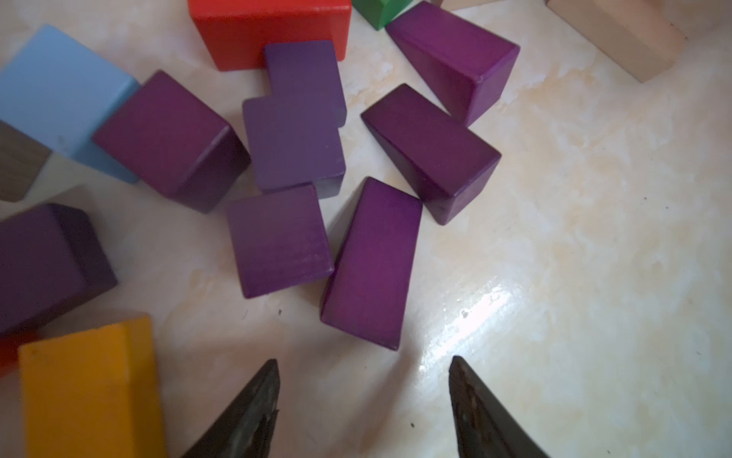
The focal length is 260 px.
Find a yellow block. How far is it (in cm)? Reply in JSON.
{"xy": [92, 414], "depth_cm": 7.9}
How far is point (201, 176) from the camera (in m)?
0.086
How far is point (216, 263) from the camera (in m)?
0.105
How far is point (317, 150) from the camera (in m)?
0.088
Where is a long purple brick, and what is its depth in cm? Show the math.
Position in the image: (364, 299)
Opposite edges: (356, 336), (406, 193)
Size in pixels = sqrt((406 - 356)**2 + (336 - 193)**2) = 151 px
Actual size ~ 5.9 cm
Distance = focal length * actual size / size in pixels = 260 * 5.9 / 151 = 10.2 cm
